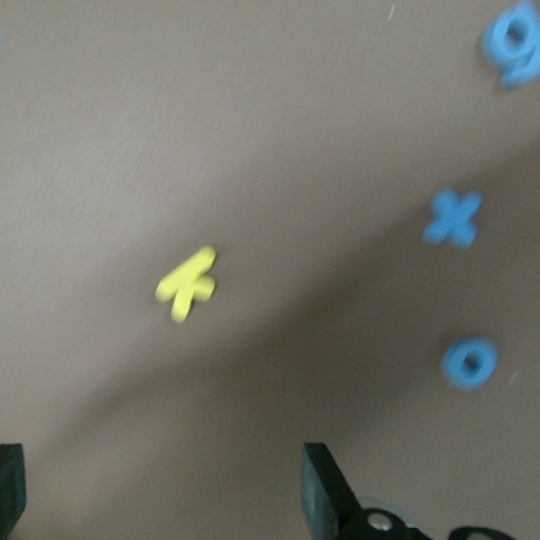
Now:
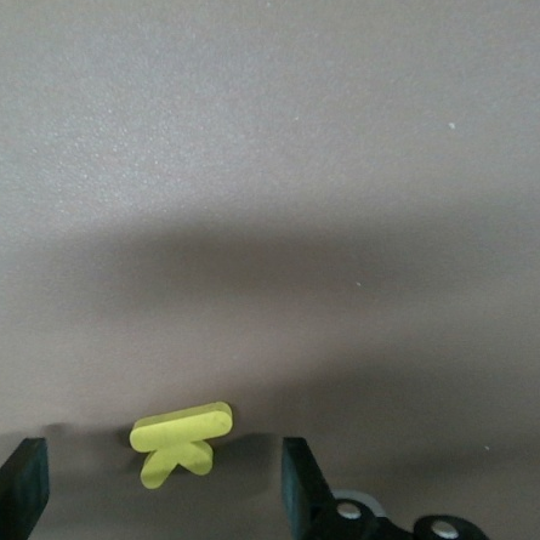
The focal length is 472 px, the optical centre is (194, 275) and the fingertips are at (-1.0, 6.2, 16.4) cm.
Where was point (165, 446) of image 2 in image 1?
[179, 290]
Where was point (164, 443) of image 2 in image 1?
[178, 288]
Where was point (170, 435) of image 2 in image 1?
[180, 281]
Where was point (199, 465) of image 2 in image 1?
[204, 295]
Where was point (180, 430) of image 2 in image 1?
[186, 275]
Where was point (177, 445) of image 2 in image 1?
[187, 287]
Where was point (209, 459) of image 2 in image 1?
[209, 285]
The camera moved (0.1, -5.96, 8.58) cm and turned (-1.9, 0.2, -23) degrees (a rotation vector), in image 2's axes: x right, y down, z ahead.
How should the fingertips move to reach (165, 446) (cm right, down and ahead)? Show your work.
Same point in image 1: (179, 290)
Lens distortion: small
With the camera's turn undone = (179, 290) rotated by (1.9, -0.2, 23) degrees = (176, 267)
Shift in y = 267 - 446 = -179 px
Pixels from centre = 267 - 275 = -8 px
Depth = (focal length × move down - pixels from centre × move ahead) / shift = (472 × (-5.96) - (-8) × 8.58) / (-179) = (-2813.12 - (-68.64)) / (-179) = -2744.48 / (-179) = 15.3 cm
Right of the camera = (x - centre x) × depth / focal length = (165 - 194) × 15.3 / 472 = -0.9 cm
Down from the camera = (y - centre y) × depth / focal length = (446 - 275) × 15.3 / 472 = 5.5 cm
From the fingertips = (right, down, depth) - fingertips = (-0.9, 5.5, 15.3) - (-1.0, 6.2, 16.4) = (0.1, -0.7, -1.1) cm
Is that point where the fingertips would close? yes
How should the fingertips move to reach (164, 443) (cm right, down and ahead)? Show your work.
Same point in image 1: (178, 288)
Lens distortion: small
With the camera's turn undone = (178, 288) rotated by (1.9, -0.2, 23) degrees = (176, 265)
Shift in y = 265 - 443 = -178 px
Pixels from centre = 265 - 275 = -10 px
Depth = (focal length × move down - pixels from centre × move ahead) / shift = (472 × (-5.96) - (-10) × 8.58) / (-178) = (-2813.12 - (-85.8)) / (-178) = -2727.32 / (-178) = 15.3 cm
Right of the camera = (x - centre x) × depth / focal length = (164 - 194) × 15.3 / 472 = -1.0 cm
Down from the camera = (y - centre y) × depth / focal length = (443 - 275) × 15.3 / 472 = 5.4 cm
From the fingertips = (right, down, depth) - fingertips = (-1.0, 5.4, 15.3) - (-1.0, 6.2, 16.4) = (0.0, -0.8, -1.1) cm
Is that point where the fingertips would close? yes
